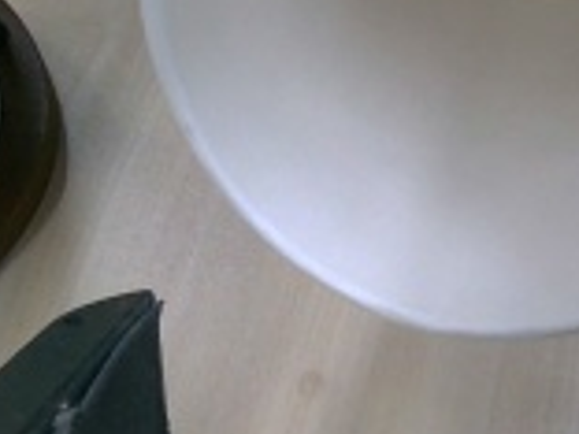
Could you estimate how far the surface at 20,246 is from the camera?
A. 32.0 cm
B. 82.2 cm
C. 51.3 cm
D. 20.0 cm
D
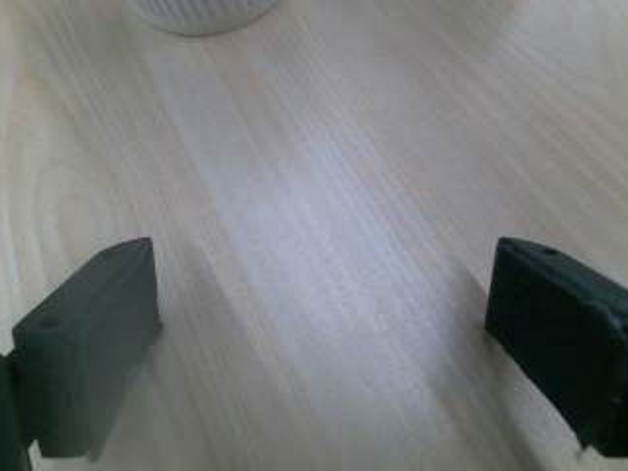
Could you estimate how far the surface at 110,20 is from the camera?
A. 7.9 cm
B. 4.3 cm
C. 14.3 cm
C
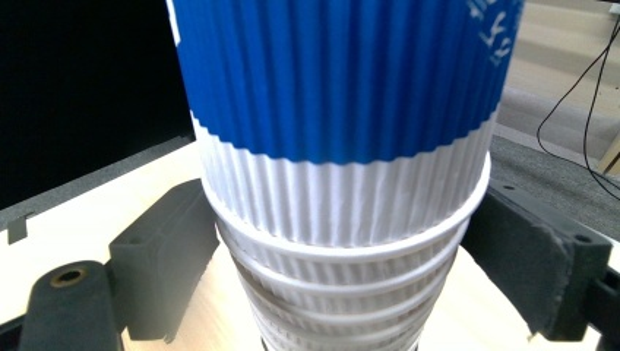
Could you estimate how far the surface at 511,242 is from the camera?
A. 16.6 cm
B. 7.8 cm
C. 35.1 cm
B
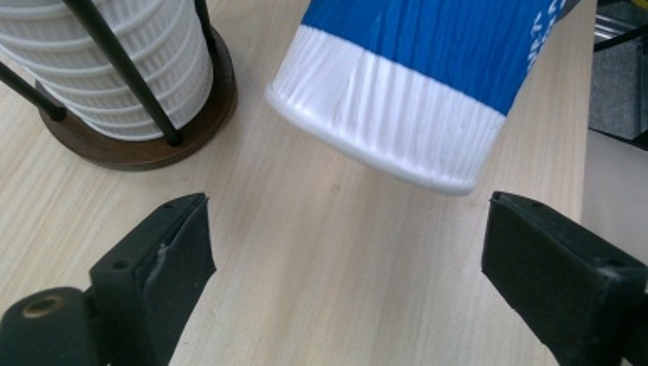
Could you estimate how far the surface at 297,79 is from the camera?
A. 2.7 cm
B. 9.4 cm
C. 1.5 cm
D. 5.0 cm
B
